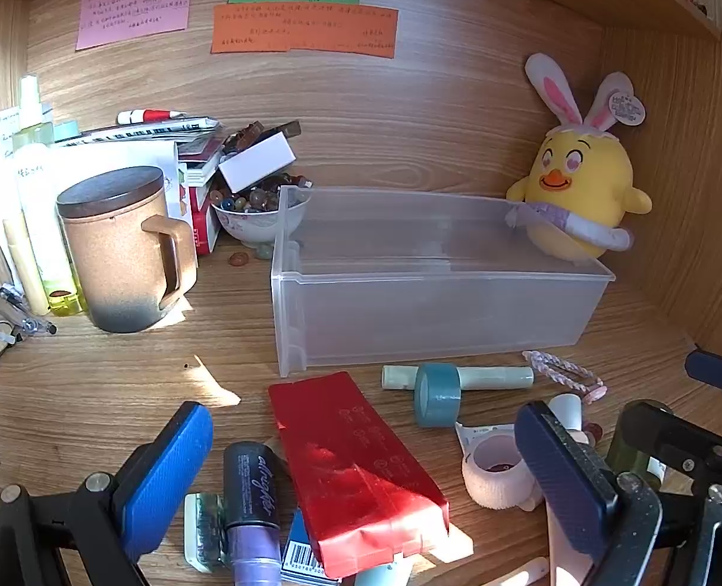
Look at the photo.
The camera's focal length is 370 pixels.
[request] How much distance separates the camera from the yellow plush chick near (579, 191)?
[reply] 35.3 cm
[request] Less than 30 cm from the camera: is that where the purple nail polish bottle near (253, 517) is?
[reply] yes
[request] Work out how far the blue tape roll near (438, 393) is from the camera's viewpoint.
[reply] 19.2 cm
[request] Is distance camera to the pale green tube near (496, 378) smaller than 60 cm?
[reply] yes
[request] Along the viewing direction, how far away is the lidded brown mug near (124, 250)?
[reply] 21.6 cm
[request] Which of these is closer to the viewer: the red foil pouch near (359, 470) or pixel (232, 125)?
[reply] the red foil pouch near (359, 470)
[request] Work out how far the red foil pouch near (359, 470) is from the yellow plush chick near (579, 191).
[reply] 37.9 cm
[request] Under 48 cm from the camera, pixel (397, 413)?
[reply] yes
